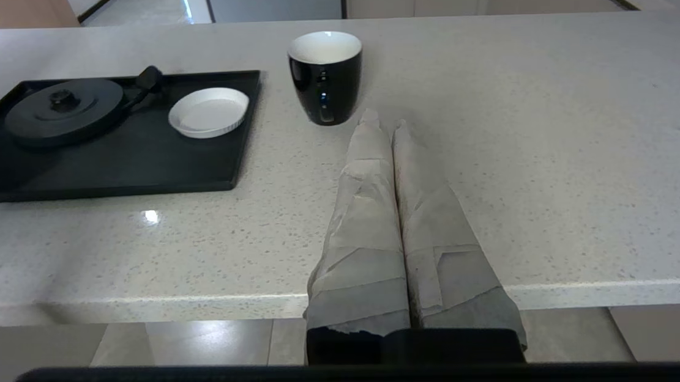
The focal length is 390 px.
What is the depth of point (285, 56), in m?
0.621
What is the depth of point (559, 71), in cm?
59.7
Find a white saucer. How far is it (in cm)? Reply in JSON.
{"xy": [209, 112], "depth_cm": 51.3}
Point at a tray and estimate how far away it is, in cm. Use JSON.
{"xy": [138, 159], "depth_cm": 45.4}
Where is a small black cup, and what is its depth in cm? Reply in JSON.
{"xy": [325, 52], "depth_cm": 50.6}
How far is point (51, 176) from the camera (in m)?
0.435
